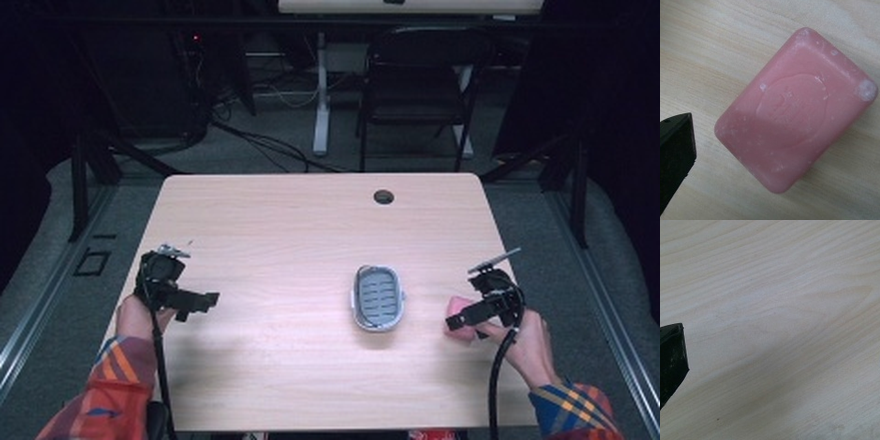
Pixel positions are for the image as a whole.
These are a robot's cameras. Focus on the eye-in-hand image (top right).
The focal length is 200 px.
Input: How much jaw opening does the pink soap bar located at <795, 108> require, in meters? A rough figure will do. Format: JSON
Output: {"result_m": 0.05}
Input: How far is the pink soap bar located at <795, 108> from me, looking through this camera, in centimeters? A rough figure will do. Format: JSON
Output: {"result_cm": 10}
